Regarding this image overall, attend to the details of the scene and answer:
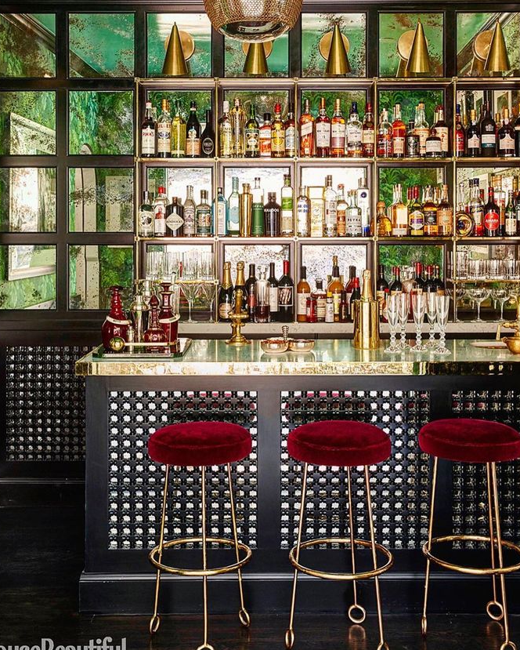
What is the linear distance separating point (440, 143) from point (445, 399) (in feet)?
7.12

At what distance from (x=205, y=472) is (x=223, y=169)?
2.55m

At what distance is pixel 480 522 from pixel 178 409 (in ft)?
4.54

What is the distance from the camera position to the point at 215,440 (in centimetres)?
273

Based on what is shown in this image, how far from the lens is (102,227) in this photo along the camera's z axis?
15.7 feet

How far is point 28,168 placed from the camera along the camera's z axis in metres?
4.70

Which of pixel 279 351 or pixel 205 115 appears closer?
pixel 279 351

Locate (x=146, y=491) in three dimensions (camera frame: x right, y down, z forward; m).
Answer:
(-0.48, 0.71, 3.20)

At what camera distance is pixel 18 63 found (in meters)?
4.67

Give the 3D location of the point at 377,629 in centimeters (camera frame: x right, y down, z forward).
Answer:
(47, 122, 302)

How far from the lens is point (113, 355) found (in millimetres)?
3163

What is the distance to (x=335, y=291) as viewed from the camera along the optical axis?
488cm

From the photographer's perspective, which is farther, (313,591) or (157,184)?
(157,184)

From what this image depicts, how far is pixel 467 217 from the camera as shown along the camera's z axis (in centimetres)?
489

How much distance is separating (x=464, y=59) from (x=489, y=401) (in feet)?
8.71

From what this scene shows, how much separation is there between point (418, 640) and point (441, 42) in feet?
12.0

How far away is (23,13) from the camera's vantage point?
465 cm

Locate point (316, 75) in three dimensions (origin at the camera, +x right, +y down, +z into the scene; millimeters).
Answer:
(364, -1599, 4814)

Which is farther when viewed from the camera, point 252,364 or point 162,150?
point 162,150

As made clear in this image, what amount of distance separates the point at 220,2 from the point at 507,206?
270 cm

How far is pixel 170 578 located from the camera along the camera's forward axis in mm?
3177
